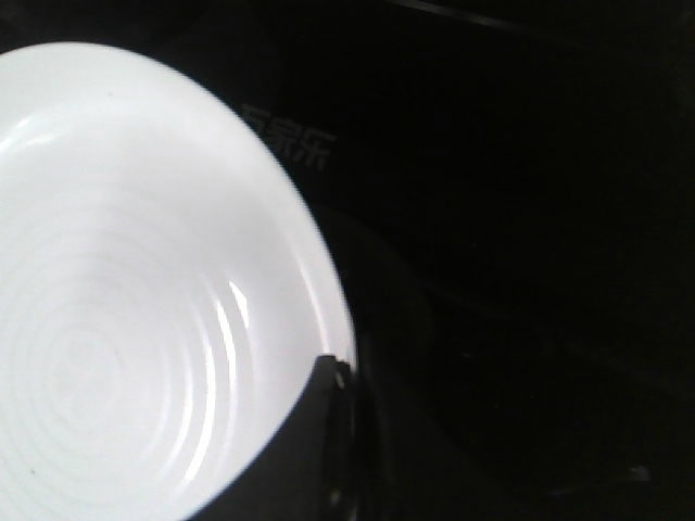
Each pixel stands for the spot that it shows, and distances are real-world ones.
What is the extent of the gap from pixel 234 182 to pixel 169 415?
0.06 m

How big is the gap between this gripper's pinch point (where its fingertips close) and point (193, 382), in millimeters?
45

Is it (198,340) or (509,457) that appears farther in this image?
(509,457)

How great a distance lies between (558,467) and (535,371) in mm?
30

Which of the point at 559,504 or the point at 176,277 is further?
the point at 559,504

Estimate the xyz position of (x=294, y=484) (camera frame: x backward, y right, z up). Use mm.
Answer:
(-69, -6, -30)

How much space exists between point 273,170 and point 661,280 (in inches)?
5.13

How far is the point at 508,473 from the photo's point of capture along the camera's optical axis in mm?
175

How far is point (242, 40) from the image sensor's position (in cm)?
23.3

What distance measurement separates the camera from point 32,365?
139 millimetres

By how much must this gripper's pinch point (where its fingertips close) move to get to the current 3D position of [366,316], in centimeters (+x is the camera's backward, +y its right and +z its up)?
(-8.0, 0.5, 0.7)

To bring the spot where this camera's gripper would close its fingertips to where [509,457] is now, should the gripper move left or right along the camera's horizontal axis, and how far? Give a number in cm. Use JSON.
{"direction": "right", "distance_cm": 5.1}

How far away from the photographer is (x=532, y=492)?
0.565ft

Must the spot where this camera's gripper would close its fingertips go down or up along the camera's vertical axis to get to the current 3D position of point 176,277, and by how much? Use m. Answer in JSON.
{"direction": "up", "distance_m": 0.024}

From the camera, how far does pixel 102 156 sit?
139 millimetres

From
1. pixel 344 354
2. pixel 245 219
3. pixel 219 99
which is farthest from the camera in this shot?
pixel 219 99

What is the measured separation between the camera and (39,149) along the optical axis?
0.462ft

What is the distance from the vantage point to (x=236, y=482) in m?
0.07

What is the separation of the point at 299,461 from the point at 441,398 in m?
0.12

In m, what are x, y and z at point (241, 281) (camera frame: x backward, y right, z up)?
(-0.133, -0.025, -0.008)

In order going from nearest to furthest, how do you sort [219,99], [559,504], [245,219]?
[245,219], [559,504], [219,99]

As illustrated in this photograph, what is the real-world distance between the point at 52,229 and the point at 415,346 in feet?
0.39

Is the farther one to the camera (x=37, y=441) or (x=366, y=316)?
(x=366, y=316)

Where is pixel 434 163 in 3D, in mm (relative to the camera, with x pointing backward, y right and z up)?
(-200, 34, 32)

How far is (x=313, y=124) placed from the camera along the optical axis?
0.22 metres

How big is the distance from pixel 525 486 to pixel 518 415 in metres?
0.02

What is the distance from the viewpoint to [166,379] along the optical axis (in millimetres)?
135
